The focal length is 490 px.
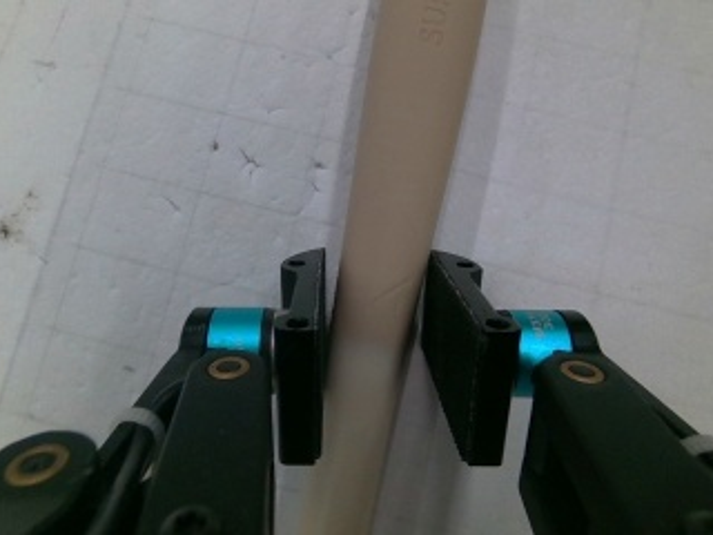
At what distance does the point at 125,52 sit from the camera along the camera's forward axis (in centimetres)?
11.5

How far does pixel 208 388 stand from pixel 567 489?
0.047m

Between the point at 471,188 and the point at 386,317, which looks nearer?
the point at 386,317

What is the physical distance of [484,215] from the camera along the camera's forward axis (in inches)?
4.57

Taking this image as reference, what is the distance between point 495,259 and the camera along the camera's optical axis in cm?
11.5

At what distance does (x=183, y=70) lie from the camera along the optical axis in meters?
0.116

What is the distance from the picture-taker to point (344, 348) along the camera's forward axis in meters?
0.086

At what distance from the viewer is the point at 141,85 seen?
0.115 m

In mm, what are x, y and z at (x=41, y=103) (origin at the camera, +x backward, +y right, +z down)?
(-113, -77, -40)

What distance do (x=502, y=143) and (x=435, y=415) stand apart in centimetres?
6.6

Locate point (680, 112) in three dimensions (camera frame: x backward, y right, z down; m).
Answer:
(-0.122, 0.079, -0.038)

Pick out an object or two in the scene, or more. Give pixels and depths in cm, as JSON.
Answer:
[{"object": "wooden handle", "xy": [393, 224], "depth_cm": 8.7}]

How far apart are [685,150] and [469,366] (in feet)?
0.299

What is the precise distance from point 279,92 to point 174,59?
27 millimetres

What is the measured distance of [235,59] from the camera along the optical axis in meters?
0.117

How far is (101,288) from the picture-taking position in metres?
0.109

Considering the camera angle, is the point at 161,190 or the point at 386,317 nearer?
the point at 386,317
